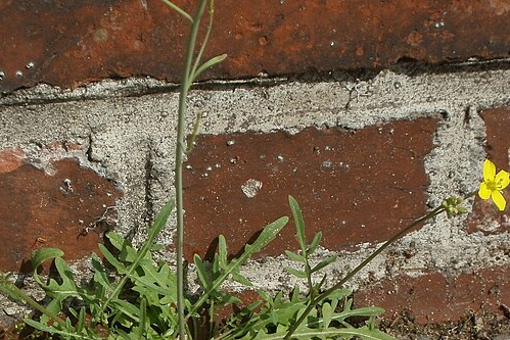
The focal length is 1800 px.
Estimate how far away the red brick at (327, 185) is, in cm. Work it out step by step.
Opposite edges: (184, 199), (427, 179)
Real size ~ 11.2 cm
Apparent size = sqrt((427 - 184)**2 + (199 - 179)**2) = 244 px
Depth = focal length * real size / apparent size = 1800 * 11.2 / 244 = 82.6 cm
